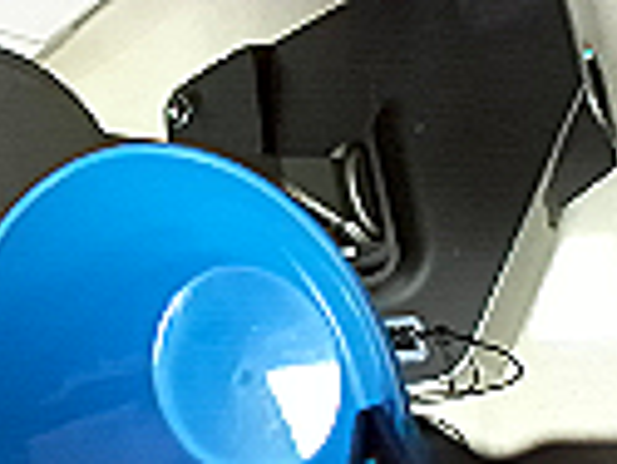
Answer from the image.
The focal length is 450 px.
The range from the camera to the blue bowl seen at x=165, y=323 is 8 inches.
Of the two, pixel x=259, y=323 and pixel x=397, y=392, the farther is pixel x=259, y=323.
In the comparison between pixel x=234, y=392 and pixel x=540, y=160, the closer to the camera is pixel x=234, y=392.
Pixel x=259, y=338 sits 8 inches from the camera.
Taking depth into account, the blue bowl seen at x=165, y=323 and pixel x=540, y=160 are 16 inches apart.
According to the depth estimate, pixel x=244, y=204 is 6 inches from the camera.
